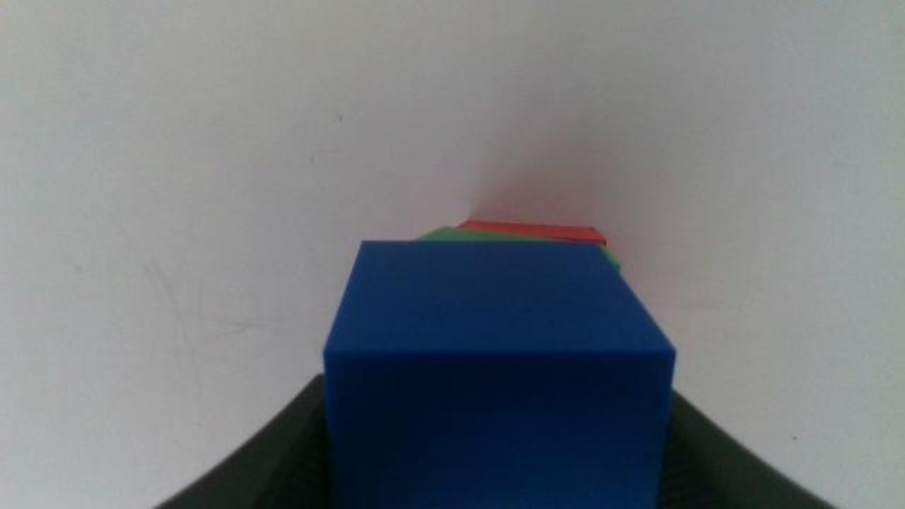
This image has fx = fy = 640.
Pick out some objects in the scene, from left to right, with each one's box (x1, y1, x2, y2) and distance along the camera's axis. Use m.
1. green block: [417, 226, 621, 271]; 0.223 m
2. red block: [458, 221, 607, 246]; 0.233 m

